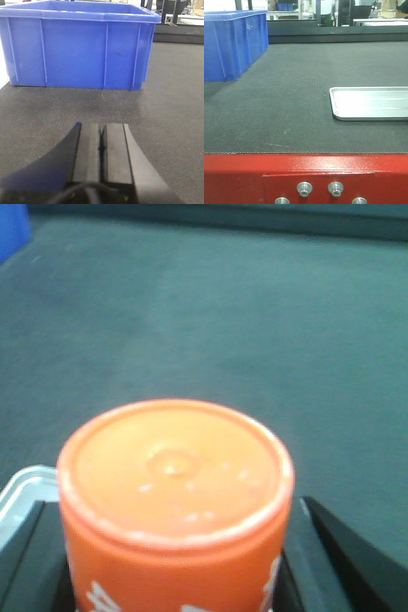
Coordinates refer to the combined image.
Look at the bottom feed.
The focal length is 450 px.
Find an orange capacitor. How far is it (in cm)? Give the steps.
Pixel: (175, 503)
Opposite edges: (62, 518), (288, 518)
Size in pixels = 288 − 62 = 226 px
True size ≈ 3.6 cm
Depth = focal length × true size / size in pixels = 450 × 3.6 / 226 = 7.2 cm
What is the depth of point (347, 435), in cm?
41.9
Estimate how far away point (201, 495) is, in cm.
7.4
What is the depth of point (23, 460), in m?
0.39
